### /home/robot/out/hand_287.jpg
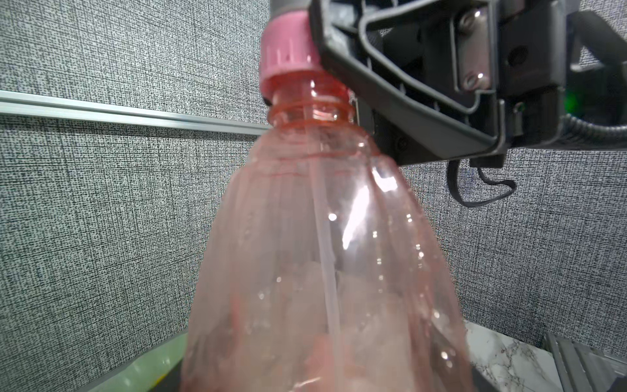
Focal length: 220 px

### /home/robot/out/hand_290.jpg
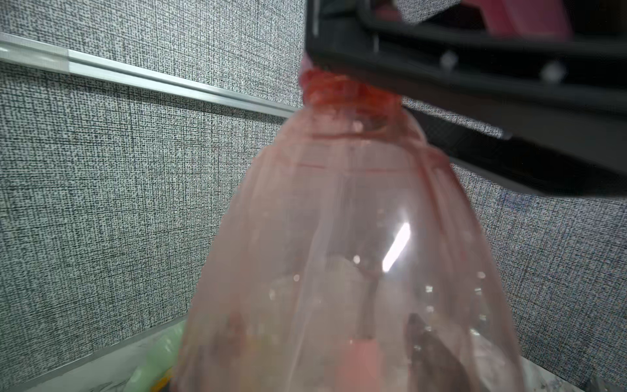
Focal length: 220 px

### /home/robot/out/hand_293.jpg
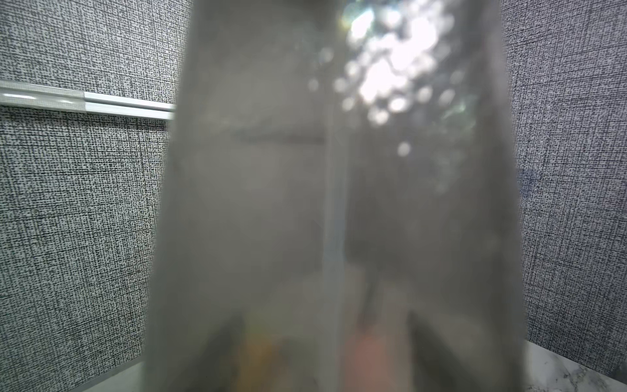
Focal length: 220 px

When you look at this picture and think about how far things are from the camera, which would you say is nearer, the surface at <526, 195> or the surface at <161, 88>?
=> Of the surface at <526, 195> and the surface at <161, 88>, the camera is closer to the surface at <161, 88>.
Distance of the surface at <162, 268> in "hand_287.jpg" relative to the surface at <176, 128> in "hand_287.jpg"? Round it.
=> The distance separating the surface at <176, 128> in "hand_287.jpg" and the surface at <162, 268> in "hand_287.jpg" is roughly 30 centimeters.
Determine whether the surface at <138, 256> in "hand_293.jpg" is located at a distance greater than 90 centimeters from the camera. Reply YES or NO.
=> NO
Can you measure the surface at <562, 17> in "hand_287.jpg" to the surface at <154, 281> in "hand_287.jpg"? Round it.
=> Measured in 3D, the distance from the surface at <562, 17> in "hand_287.jpg" to the surface at <154, 281> in "hand_287.jpg" is 66 centimeters.
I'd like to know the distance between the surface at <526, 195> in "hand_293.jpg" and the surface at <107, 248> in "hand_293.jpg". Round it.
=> Between the surface at <526, 195> in "hand_293.jpg" and the surface at <107, 248> in "hand_293.jpg", the distance is 90 centimeters.
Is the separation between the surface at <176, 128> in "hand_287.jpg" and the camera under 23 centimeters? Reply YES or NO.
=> NO
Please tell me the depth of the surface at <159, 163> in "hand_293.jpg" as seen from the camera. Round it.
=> The surface at <159, 163> in "hand_293.jpg" is at a depth of 44 centimeters.
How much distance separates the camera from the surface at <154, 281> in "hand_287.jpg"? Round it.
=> The surface at <154, 281> in "hand_287.jpg" sits 50 centimeters from the camera.
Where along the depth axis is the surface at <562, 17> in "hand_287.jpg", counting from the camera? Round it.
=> The camera sees the surface at <562, 17> in "hand_287.jpg" at a depth of 7 centimeters.
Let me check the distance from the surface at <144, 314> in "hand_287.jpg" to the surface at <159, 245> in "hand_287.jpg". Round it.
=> The Euclidean distance from the surface at <144, 314> in "hand_287.jpg" to the surface at <159, 245> in "hand_287.jpg" measures 15 centimeters.
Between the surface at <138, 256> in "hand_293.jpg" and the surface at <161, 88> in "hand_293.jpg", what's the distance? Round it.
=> The surface at <138, 256> in "hand_293.jpg" and the surface at <161, 88> in "hand_293.jpg" are 32 centimeters apart.
